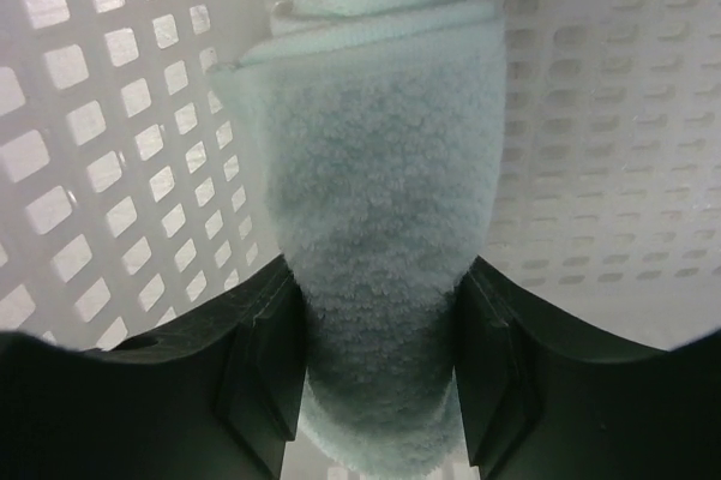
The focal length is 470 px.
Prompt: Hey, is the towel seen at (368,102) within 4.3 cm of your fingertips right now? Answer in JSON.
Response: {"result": false}

